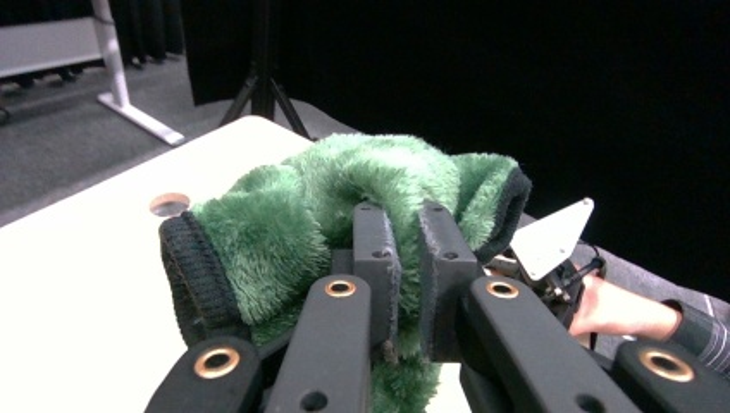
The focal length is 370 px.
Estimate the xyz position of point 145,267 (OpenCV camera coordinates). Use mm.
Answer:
(-227, 65, 386)

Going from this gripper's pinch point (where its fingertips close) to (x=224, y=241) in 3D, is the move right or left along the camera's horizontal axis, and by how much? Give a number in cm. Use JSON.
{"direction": "left", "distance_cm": 4.8}

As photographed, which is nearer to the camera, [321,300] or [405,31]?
[321,300]

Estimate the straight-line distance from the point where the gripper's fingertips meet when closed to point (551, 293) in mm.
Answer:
310

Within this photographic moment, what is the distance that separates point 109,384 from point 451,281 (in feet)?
1.119

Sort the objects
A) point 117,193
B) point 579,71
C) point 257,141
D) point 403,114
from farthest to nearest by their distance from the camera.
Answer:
1. point 403,114
2. point 579,71
3. point 257,141
4. point 117,193

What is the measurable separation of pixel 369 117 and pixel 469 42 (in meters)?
0.464

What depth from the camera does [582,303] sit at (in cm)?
36.8

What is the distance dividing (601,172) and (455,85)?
0.430m

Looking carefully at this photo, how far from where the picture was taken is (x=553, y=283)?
1.142ft

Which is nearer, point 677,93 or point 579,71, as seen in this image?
point 677,93

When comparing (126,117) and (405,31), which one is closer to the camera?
(405,31)

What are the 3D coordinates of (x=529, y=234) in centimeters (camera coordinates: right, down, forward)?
(16.3, 2.9, 36.5)

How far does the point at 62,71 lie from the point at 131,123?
49.9 cm

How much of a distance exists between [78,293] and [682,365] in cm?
43.8

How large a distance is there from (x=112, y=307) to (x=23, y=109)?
174.0cm

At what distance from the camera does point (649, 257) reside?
0.852m

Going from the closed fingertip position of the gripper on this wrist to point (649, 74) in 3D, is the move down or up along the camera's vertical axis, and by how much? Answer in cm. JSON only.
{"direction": "up", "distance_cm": 26.2}

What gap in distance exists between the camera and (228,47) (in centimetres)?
144.8

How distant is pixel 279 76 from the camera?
156.3 centimetres

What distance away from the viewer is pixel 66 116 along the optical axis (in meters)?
1.560

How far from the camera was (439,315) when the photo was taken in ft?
0.264

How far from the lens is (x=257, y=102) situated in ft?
5.316

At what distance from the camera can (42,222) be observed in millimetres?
400

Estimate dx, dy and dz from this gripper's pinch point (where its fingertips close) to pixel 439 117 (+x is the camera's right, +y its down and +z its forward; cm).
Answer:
(21.9, -27.1, 100.7)

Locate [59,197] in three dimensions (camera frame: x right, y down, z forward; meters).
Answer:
(-1.014, -0.029, 1.233)

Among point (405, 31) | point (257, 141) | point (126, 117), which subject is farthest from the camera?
point (126, 117)
